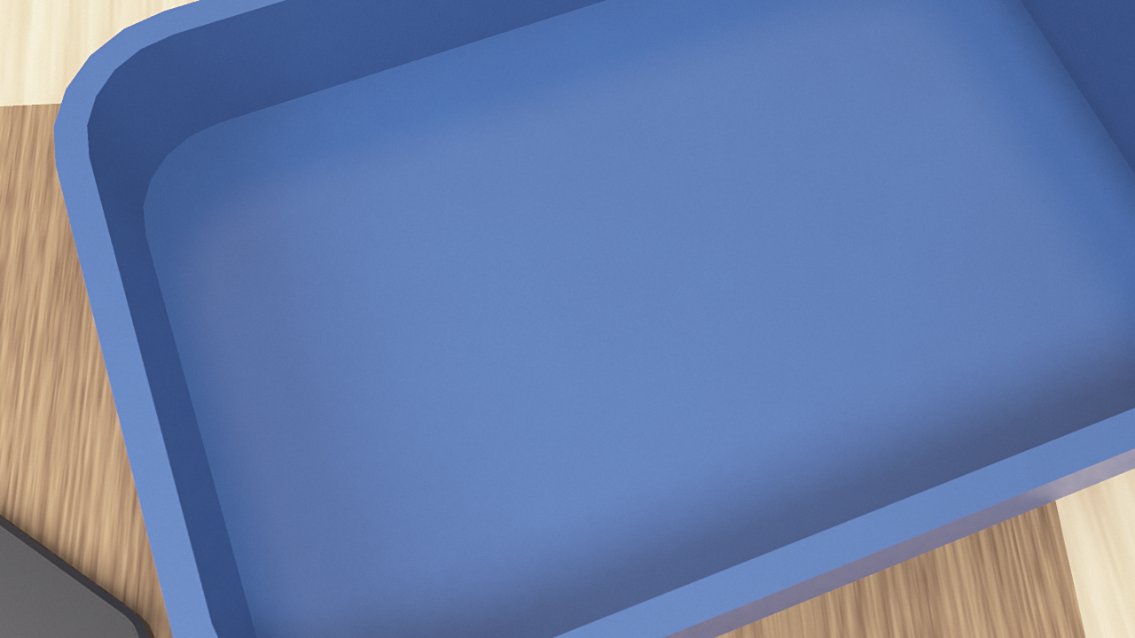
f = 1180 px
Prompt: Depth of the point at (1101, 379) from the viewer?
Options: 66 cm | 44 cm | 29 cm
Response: 29 cm

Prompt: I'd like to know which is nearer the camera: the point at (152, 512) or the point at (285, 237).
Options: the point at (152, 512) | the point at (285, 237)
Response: the point at (152, 512)

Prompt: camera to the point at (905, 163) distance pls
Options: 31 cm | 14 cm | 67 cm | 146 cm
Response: 31 cm

